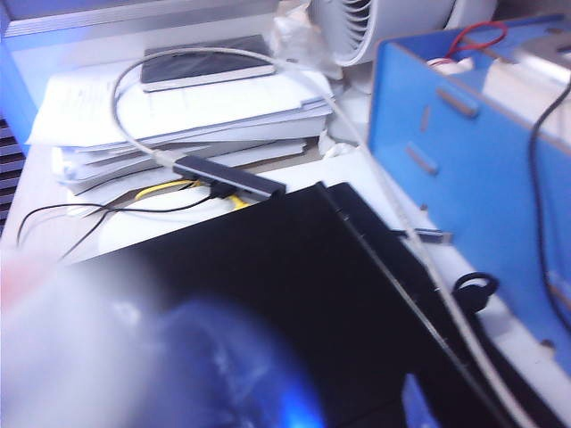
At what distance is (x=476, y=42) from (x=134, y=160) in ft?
1.13

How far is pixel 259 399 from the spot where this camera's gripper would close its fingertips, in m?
0.13

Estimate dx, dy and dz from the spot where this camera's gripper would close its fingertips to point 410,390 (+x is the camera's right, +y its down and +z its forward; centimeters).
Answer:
(7.0, 5.3, 11.0)

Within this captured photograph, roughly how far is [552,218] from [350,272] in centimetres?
11.8

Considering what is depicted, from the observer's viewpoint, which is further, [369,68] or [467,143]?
[369,68]

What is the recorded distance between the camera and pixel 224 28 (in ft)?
1.97

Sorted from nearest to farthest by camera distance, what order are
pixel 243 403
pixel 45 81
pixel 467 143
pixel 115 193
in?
pixel 243 403, pixel 467 143, pixel 115 193, pixel 45 81

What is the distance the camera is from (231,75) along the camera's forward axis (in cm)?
50.4

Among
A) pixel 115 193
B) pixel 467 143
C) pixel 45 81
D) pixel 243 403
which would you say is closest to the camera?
pixel 243 403

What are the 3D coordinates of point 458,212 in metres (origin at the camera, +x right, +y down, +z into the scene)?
(0.120, 0.000, 0.292)

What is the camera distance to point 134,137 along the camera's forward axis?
1.372 ft

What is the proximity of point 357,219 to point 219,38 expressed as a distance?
1.395 ft

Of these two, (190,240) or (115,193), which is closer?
(190,240)

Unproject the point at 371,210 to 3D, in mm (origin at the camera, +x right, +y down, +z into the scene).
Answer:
(64, -1, 318)

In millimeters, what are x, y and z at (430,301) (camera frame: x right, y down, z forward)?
(86, 55, 250)

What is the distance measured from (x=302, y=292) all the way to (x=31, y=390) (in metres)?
0.16

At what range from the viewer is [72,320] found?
10.07 inches

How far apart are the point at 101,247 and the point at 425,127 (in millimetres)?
275

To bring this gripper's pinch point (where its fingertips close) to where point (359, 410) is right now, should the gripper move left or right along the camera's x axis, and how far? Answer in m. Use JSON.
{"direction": "right", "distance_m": 0.043}

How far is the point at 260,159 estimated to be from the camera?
47.8 cm

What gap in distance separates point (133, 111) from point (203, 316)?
0.30 m

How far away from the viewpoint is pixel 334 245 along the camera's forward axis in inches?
11.33

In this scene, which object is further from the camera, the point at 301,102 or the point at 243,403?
the point at 301,102

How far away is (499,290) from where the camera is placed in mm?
265

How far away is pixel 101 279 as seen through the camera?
0.916ft

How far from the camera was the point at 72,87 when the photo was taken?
1.682ft

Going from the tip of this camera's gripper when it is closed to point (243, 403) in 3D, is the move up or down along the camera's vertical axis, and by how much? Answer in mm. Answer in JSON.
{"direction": "down", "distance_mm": 60}
